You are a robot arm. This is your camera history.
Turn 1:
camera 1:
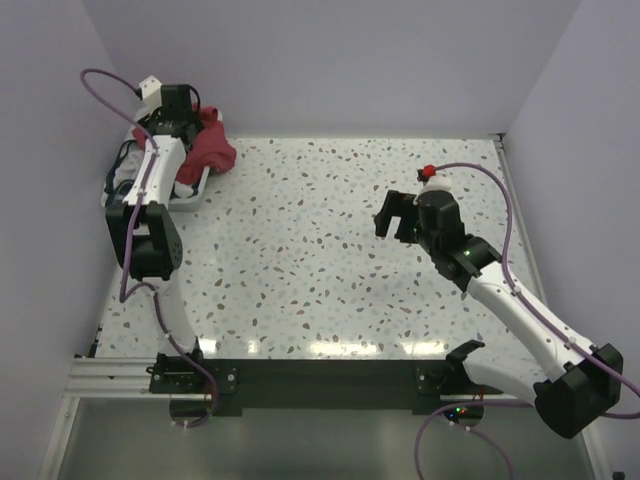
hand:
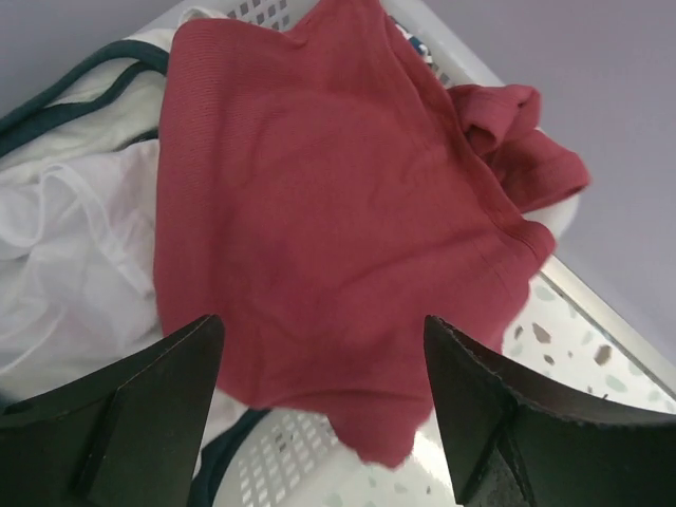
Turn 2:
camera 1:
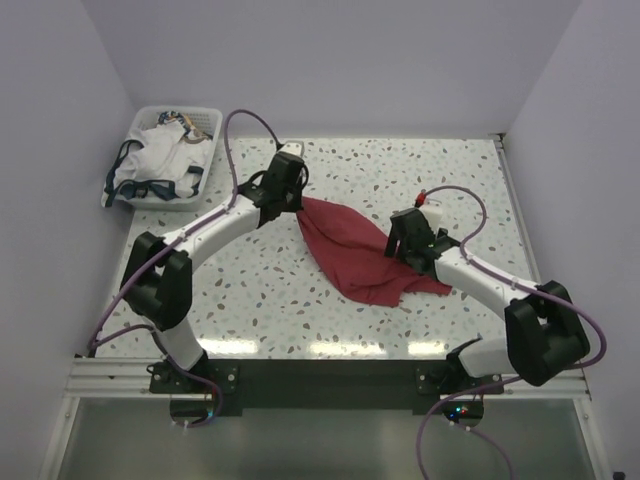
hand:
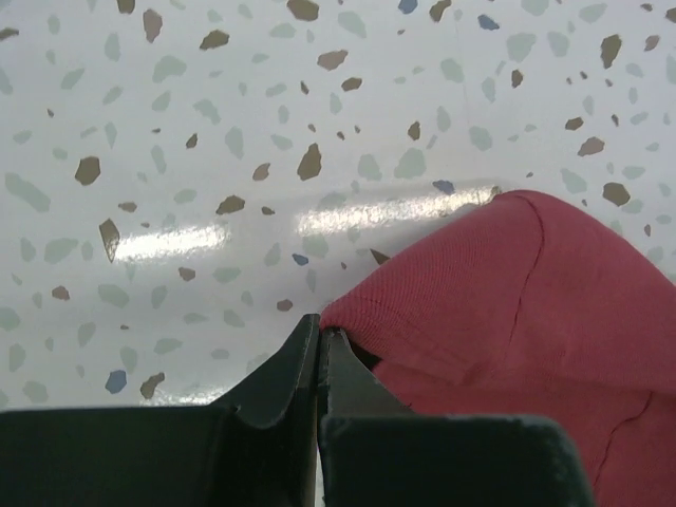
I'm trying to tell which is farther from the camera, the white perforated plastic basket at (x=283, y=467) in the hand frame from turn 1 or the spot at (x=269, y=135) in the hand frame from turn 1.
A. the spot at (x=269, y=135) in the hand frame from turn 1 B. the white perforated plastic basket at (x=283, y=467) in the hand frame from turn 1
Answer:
B
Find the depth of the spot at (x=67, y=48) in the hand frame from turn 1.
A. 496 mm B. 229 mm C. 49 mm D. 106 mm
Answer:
B
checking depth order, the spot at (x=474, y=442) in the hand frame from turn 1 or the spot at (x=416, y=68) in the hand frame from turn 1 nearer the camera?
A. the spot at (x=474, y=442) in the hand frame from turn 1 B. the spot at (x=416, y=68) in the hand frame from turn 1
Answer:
A
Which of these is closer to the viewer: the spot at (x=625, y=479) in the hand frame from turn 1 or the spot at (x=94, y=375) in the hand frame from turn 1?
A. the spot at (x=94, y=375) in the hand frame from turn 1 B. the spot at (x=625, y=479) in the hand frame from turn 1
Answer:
B
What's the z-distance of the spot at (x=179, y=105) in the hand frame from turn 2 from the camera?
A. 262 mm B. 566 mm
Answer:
A
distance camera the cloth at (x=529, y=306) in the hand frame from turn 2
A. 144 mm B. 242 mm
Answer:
B
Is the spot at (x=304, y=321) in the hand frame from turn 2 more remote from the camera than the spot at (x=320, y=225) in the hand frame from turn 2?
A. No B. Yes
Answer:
A
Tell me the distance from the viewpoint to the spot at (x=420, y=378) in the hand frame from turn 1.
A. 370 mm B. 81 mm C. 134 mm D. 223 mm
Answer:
D
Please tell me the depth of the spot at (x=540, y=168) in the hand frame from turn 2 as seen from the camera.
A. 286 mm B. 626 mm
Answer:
A
